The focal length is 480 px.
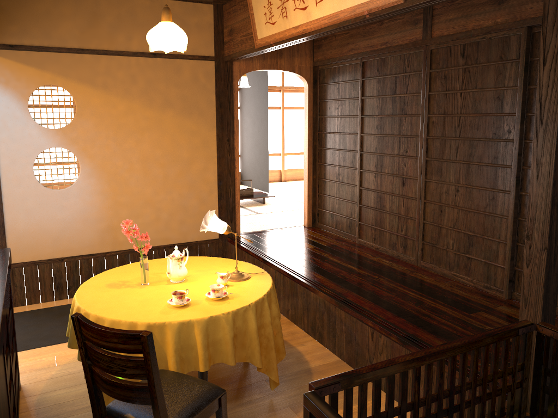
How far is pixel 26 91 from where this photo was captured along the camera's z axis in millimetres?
4517

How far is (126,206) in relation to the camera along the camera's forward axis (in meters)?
5.08

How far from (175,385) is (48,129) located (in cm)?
322

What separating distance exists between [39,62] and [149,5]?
121cm

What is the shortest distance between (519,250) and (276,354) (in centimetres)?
199

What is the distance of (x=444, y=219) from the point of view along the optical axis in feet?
13.8

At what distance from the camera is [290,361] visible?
364cm

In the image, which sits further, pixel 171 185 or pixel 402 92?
pixel 171 185

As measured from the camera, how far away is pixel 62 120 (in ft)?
47.5

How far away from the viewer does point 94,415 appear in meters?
2.27

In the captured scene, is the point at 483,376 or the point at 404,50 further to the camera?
the point at 404,50

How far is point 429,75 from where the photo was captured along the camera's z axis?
4219 millimetres

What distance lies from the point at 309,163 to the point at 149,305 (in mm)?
3491

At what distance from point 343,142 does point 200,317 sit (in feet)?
10.9

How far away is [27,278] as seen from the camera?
4.73 metres

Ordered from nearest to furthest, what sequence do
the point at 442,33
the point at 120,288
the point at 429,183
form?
the point at 120,288
the point at 442,33
the point at 429,183

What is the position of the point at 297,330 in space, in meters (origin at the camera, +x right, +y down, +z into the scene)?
(0.16, 1.17, 4.17)

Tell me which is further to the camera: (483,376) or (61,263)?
(61,263)

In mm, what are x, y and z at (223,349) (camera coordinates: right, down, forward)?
(-326, 903, 2816)

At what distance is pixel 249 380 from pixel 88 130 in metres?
2.94

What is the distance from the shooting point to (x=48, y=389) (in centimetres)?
328

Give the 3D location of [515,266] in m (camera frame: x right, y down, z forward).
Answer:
(1.79, 0.55, 3.66)

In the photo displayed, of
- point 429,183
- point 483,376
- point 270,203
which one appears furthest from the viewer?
point 270,203
